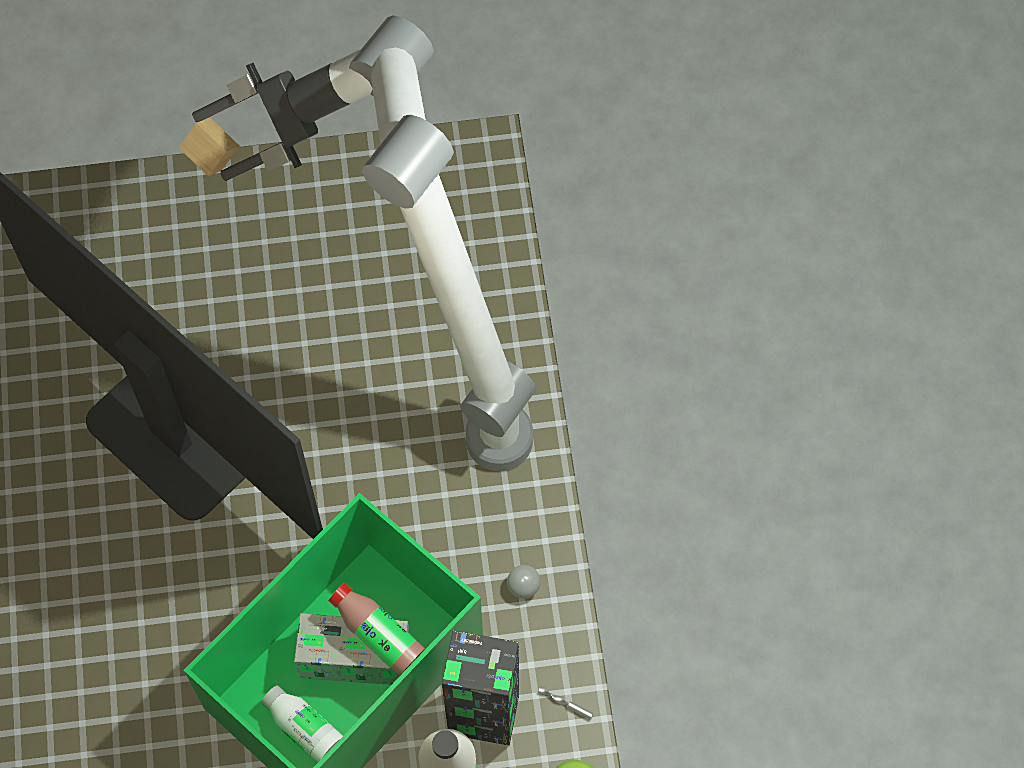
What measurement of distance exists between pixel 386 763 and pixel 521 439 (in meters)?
0.45

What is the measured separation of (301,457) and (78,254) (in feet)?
1.18

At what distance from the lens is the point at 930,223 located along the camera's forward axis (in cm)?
395.3

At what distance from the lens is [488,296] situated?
2856mm

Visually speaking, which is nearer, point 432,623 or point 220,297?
point 432,623

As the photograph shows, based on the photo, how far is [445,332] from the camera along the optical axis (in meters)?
2.83

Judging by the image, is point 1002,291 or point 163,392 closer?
point 163,392

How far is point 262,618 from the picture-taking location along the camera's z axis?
255.9 centimetres

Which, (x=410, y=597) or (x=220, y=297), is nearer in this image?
(x=410, y=597)

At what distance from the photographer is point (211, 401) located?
248.1 centimetres

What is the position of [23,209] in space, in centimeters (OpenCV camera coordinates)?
(-57.7, -20.6, 247.7)

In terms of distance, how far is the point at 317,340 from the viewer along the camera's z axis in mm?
2831

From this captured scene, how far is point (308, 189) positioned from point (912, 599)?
1.38 metres

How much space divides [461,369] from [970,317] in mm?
1404

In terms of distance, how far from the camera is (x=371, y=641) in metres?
2.53

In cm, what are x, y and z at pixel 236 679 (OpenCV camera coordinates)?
(-34.6, 37.1, 263.4)

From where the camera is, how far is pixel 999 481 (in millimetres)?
3741

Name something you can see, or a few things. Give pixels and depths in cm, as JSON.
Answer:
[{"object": "box", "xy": [481, 686], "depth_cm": 239.8}, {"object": "ball", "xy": [523, 581], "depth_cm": 264.6}]
